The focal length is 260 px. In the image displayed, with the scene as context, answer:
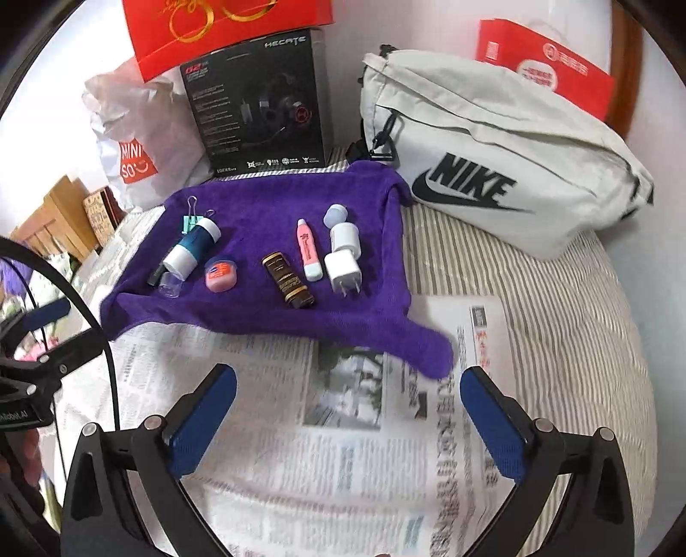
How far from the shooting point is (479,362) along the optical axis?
7.80 inches

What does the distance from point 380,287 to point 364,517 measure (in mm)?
196

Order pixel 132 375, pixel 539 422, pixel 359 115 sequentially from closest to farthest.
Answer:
pixel 539 422 < pixel 132 375 < pixel 359 115

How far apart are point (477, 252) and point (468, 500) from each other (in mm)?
253

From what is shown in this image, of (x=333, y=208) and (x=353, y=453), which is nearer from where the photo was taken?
(x=353, y=453)

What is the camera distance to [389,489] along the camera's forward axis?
14.8cm

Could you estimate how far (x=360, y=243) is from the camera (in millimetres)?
283

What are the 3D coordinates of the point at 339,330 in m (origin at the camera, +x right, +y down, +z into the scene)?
(-0.007, 0.030, 0.201)

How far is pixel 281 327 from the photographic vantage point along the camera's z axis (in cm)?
21.1

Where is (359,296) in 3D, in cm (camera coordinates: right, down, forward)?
(0.9, 0.4, 24.4)

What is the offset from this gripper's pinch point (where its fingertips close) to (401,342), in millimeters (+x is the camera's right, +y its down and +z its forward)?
(39, 2, 65)

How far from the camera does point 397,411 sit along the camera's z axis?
187 mm

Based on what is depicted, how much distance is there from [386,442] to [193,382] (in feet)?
0.587

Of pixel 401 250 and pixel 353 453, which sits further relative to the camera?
pixel 401 250

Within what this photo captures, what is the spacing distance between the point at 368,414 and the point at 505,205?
24.8 centimetres

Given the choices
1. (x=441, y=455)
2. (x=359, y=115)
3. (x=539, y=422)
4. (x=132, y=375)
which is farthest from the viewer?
(x=359, y=115)

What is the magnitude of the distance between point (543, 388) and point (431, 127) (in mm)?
289

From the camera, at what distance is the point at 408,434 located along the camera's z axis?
17.5 cm

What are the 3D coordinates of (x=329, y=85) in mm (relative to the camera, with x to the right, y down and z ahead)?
(-33, -347, 343)

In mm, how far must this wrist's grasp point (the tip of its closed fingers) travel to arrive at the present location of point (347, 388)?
83

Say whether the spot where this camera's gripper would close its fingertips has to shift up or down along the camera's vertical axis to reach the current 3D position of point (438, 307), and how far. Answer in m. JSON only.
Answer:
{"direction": "up", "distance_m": 0.022}

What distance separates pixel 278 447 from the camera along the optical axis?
173mm

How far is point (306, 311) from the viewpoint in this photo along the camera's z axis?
20.1 centimetres

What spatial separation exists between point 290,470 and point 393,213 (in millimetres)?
258

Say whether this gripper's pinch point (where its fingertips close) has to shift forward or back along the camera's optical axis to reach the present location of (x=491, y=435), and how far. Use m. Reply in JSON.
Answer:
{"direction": "back", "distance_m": 0.055}

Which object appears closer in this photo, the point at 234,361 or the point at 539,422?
the point at 539,422

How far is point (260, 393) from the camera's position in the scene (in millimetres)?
201
